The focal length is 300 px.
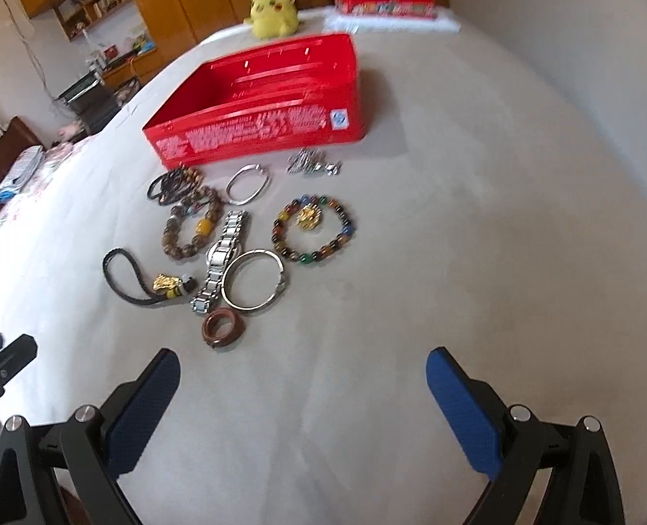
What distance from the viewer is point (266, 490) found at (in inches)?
5.23

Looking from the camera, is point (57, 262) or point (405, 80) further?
point (405, 80)

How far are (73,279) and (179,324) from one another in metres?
0.193

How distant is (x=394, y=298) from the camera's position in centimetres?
19.1

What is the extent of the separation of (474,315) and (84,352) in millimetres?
323

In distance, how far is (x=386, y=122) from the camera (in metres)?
0.305

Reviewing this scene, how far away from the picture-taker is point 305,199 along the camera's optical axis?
0.246m

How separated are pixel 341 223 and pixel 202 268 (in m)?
0.118

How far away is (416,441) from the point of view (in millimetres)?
139

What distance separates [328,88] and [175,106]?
0.237m

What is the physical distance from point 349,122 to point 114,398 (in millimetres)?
287

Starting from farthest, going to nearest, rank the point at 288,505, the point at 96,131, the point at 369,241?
the point at 96,131 → the point at 369,241 → the point at 288,505

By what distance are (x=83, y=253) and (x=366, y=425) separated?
1.180ft

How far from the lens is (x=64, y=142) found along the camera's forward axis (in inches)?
68.67

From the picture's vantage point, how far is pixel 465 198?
228 millimetres

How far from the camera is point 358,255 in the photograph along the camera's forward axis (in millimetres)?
214

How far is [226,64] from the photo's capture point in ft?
1.327

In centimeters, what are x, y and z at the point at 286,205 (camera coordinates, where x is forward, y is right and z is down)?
(24.5, -3.0, -4.8)

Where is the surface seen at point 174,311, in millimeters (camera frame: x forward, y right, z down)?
(212, -117, 39)

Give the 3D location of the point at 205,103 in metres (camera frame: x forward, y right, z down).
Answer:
(0.409, -0.186, -0.260)

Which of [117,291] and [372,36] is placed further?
[372,36]

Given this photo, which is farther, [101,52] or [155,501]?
[101,52]

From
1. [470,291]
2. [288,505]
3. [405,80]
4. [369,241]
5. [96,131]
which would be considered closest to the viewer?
[288,505]
